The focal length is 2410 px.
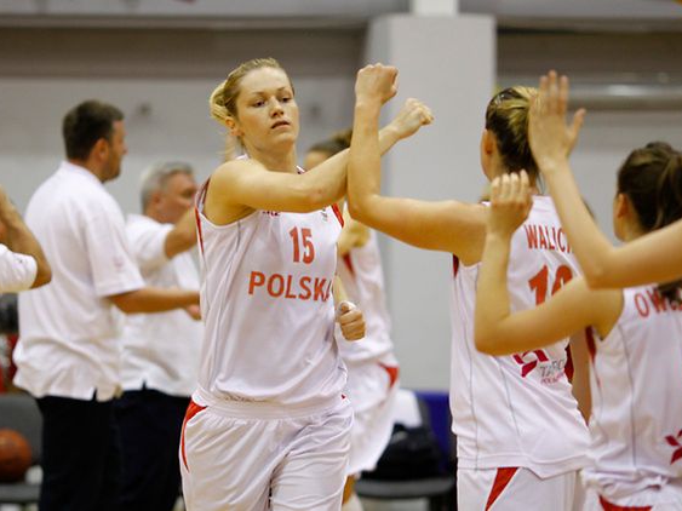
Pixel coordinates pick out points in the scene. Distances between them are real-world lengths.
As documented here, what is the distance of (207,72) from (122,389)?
6.88 meters

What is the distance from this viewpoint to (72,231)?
11.4 metres

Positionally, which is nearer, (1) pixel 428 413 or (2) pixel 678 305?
(2) pixel 678 305

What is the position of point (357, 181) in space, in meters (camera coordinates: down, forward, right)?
(-0.20, 6.56, 0.05)

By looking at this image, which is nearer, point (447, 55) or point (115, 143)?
point (115, 143)

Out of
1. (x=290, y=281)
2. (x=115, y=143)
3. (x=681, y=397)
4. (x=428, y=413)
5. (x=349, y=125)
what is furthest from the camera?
(x=349, y=125)

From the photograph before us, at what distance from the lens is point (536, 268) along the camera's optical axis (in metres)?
6.74

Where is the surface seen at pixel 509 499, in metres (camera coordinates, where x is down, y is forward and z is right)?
(0.66, 6.54, 0.46)

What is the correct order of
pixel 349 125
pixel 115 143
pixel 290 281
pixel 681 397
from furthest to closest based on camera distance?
pixel 349 125, pixel 115 143, pixel 290 281, pixel 681 397

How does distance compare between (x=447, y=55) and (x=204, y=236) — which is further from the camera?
(x=447, y=55)

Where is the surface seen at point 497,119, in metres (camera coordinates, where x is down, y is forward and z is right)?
(-0.38, 6.75, 0.44)

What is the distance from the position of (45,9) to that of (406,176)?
9.72ft

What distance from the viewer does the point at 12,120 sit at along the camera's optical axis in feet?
62.2

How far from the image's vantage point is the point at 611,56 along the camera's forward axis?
20.3 meters

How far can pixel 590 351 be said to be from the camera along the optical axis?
631 cm

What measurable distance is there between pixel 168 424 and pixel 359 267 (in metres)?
1.53

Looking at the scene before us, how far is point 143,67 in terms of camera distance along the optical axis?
1922 centimetres

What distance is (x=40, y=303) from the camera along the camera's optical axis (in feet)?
37.5

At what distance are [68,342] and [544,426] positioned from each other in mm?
4971

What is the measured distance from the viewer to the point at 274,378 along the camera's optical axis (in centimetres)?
732

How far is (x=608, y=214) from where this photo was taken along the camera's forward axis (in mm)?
20003

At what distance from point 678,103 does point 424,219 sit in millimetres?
14070

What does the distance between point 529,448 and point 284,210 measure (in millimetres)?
957
